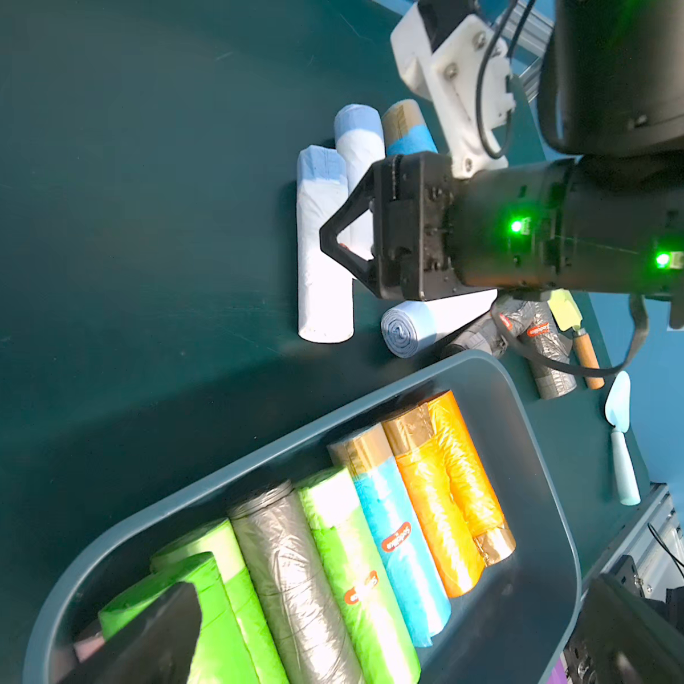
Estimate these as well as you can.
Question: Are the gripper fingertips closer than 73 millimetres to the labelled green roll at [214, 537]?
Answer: nope

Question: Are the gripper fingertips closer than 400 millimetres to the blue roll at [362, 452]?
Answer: yep

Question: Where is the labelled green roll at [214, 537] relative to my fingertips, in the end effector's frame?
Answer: 95 millimetres to the left, 85 millimetres down, 87 millimetres forward

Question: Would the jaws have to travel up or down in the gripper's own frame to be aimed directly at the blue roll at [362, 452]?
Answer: down

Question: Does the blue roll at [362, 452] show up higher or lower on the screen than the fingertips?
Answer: higher

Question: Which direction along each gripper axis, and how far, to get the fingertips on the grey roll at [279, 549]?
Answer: 63 millimetres to the left, 99 millimetres down, 92 millimetres forward

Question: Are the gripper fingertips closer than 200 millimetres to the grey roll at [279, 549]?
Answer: yep

